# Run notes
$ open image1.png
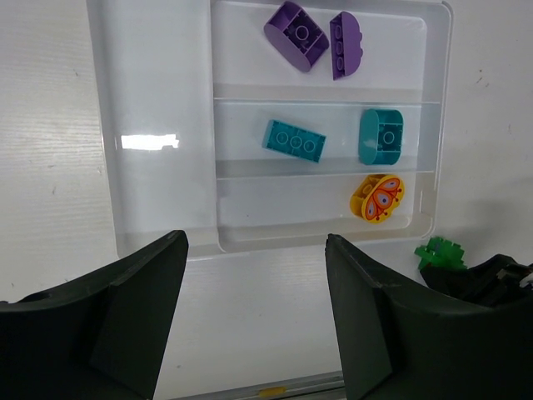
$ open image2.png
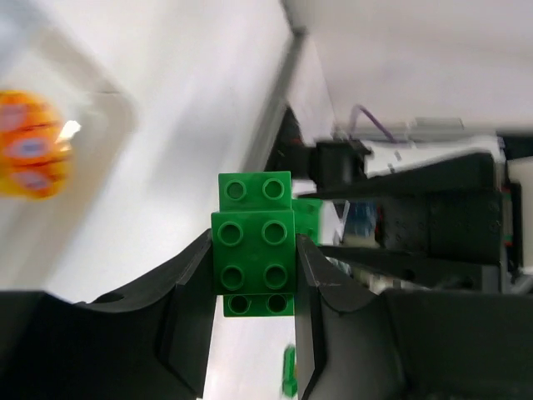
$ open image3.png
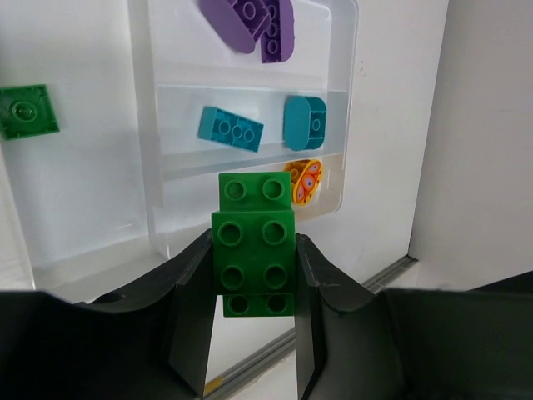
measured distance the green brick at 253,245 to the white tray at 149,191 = 21 cm
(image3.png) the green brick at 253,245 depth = 13 cm
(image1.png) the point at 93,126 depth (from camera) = 33 cm
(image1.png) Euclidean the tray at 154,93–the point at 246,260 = 21 cm
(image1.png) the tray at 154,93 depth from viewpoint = 34 cm
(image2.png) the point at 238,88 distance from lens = 44 cm
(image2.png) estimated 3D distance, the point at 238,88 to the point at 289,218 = 35 cm
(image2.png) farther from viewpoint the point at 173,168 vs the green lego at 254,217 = the point at 173,168
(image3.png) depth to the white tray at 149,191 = 30 cm
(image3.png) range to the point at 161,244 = 32 cm
